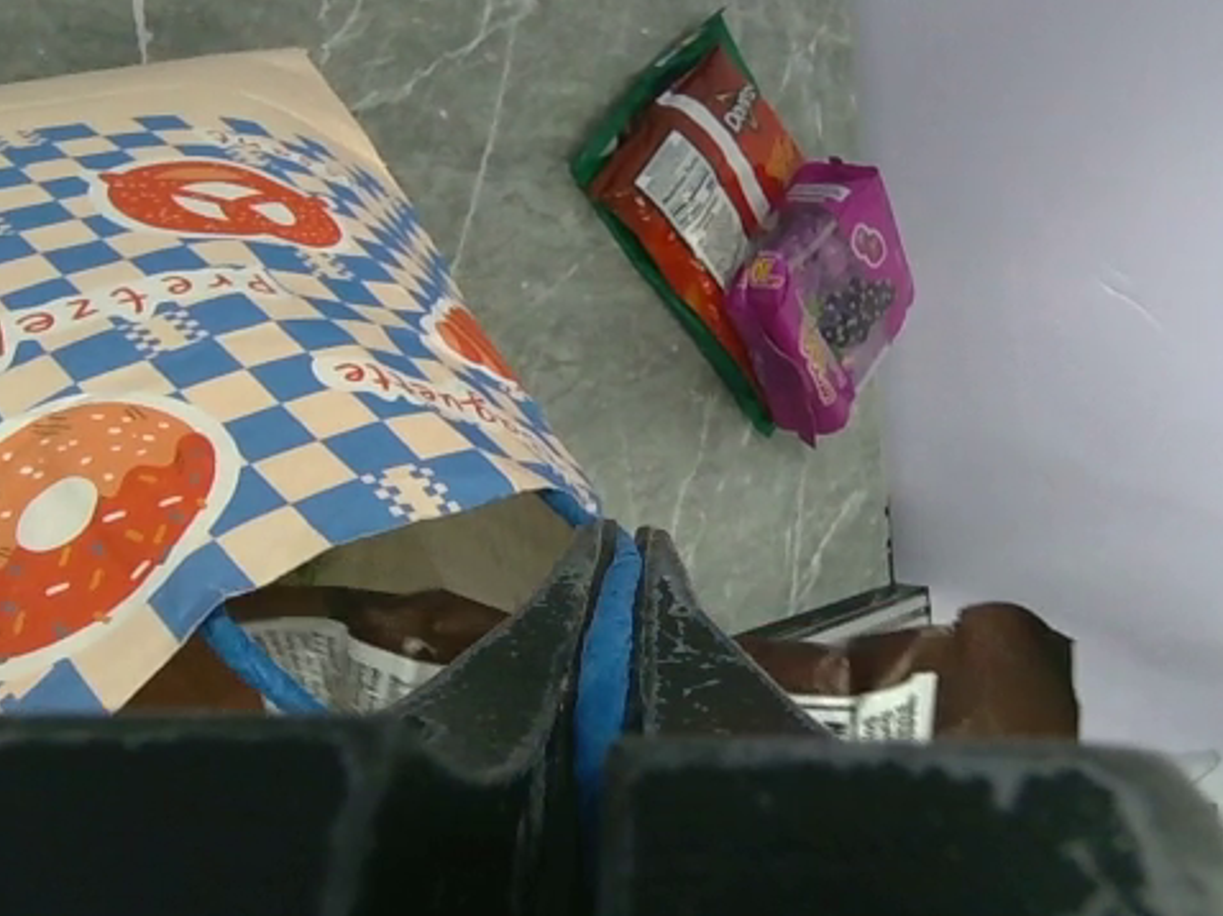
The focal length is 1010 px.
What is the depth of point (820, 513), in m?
0.820
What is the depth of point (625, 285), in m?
0.669
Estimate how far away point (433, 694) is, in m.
0.087
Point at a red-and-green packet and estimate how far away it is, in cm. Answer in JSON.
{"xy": [671, 193], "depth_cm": 65.1}
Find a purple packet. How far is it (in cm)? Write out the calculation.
Position in the image: (825, 295)
Edge pixels: (763, 397), (884, 186)
Apparent size = √((884 − 763)² + (397 − 186)²) = 243 px
Physical size ≈ 16.9 cm
Depth = focal length × physical size ÷ apparent size = 1010 × 16.9 ÷ 243 = 70.2 cm
